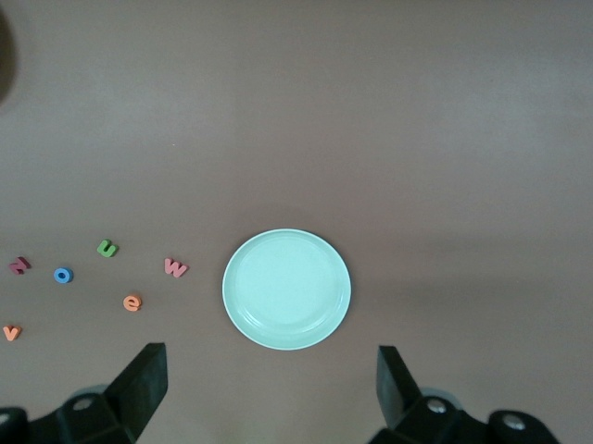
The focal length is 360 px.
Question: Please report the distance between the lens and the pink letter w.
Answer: 57.1 cm

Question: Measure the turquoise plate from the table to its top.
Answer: 1.6 cm

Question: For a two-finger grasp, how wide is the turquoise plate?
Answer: 19.9 cm

